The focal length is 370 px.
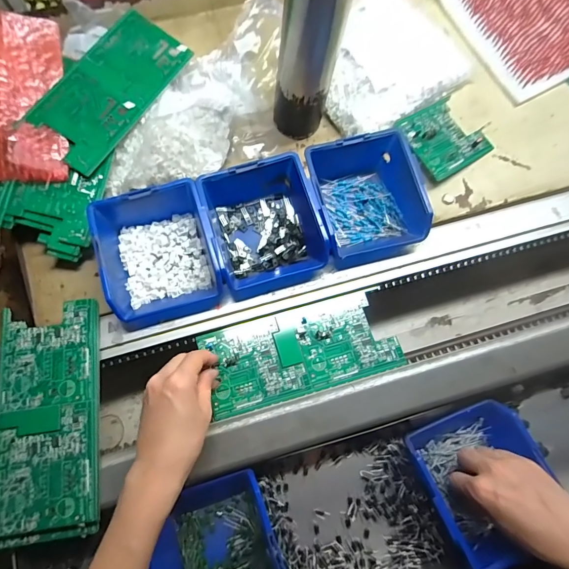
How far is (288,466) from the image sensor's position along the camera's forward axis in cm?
41.4

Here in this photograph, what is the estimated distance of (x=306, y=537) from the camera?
0.389m

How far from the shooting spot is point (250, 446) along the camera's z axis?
0.362m

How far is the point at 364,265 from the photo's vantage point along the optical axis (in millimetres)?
442

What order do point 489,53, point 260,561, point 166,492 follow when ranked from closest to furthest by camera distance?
point 166,492
point 260,561
point 489,53

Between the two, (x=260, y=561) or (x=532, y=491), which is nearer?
(x=532, y=491)

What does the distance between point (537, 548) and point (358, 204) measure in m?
0.383

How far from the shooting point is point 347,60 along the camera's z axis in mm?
506

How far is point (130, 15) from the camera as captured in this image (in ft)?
1.589

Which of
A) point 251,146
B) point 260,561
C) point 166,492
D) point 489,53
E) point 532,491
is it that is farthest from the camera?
point 489,53

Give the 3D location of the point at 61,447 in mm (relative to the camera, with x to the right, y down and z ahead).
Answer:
(-218, 160, 341)

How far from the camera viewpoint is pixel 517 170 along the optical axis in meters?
0.525

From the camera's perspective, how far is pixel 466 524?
0.384 m

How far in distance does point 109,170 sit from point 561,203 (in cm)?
55.6

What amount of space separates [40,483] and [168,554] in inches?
5.63

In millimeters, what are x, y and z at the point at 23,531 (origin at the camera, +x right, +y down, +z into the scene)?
(-241, 228, 315)

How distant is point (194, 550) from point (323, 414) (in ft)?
0.667

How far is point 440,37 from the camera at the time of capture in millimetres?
542

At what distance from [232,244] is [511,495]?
37.7cm

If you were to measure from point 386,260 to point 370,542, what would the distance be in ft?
1.040

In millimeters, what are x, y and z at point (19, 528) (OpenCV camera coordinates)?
(-246, 226, 316)

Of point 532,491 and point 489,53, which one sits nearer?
point 532,491

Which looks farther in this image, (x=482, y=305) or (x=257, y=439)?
(x=482, y=305)
